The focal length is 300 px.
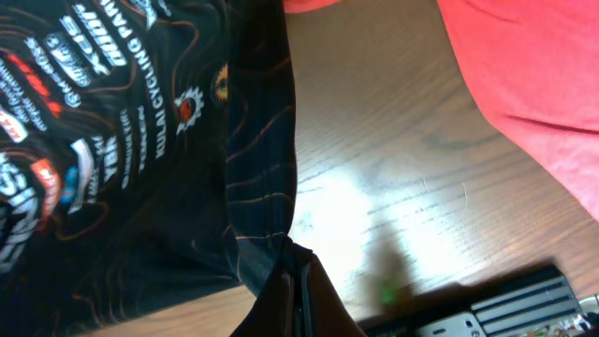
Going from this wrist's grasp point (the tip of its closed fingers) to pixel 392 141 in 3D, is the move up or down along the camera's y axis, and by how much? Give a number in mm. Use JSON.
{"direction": "up", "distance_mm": 62}

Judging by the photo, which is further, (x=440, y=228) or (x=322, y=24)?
(x=440, y=228)

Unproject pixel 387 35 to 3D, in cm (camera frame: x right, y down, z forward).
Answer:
(8.7, -12.6, 28.9)

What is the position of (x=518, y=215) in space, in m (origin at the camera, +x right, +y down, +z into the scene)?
(0.243, 0.053, 0.330)

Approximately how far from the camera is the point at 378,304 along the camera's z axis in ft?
1.310

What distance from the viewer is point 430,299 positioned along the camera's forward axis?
38.4 cm

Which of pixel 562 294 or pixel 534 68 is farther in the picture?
pixel 562 294

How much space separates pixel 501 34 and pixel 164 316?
1.845ft

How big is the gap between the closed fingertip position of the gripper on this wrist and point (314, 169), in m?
0.255

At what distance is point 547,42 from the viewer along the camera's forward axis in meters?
0.269

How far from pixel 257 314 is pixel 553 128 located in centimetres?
35.1

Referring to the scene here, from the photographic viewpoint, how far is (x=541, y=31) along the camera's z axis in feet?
0.876

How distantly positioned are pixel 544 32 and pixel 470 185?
0.510 feet

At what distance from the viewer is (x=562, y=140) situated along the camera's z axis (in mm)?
293

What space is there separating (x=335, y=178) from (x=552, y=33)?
23.9 cm

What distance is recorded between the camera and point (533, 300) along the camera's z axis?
0.341 m

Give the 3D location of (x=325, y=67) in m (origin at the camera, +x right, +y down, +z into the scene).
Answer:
(0.029, -0.101, 0.308)

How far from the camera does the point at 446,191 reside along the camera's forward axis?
33.3 cm

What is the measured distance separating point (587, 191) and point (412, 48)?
0.767 feet

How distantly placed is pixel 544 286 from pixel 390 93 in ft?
0.909

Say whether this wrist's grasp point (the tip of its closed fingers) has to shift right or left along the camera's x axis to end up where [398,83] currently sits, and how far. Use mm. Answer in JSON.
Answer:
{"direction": "right", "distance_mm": 102}

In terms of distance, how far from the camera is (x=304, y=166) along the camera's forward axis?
0.348 meters

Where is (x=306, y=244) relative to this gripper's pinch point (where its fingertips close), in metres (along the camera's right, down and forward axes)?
(0.013, 0.063, 0.289)

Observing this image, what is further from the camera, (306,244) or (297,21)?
(306,244)

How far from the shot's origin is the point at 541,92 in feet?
0.930
